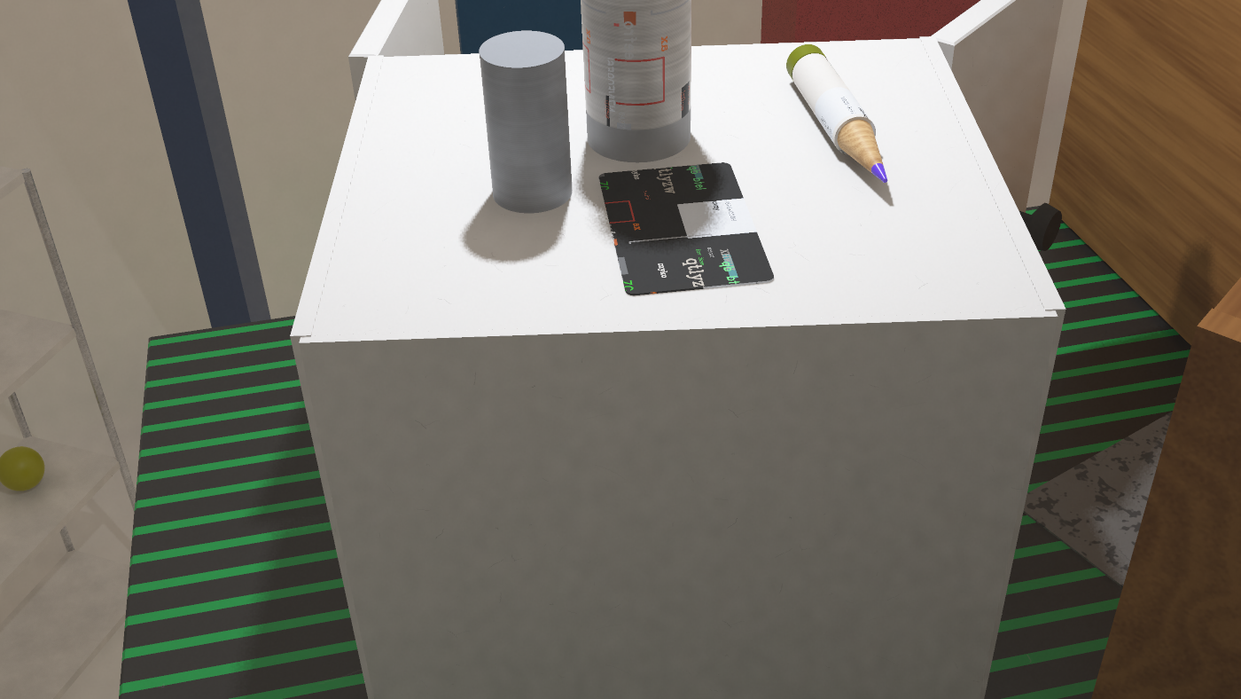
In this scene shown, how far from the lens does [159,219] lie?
8.912 feet

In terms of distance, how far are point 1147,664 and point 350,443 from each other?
355mm

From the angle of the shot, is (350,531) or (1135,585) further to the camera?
(1135,585)

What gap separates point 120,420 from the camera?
222.5cm

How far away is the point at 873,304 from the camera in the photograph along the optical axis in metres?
0.480

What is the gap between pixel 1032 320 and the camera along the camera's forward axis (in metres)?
0.473

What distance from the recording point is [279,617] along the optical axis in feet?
2.474

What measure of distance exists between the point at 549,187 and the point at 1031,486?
0.424 meters

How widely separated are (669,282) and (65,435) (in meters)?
1.939

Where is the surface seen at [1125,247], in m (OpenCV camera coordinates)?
(0.356, -0.072, 0.971)

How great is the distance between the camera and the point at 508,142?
0.517 metres

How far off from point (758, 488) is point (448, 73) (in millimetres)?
251

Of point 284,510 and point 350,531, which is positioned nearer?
point 350,531

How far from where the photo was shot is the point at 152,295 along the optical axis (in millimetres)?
2506

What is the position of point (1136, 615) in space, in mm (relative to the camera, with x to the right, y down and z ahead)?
(220, 113, 586)

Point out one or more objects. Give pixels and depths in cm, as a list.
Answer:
- marker (835, 107): 56.3 cm
- cylinder (526, 120): 51.0 cm

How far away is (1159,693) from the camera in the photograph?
0.599 meters

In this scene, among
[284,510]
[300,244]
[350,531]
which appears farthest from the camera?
[300,244]
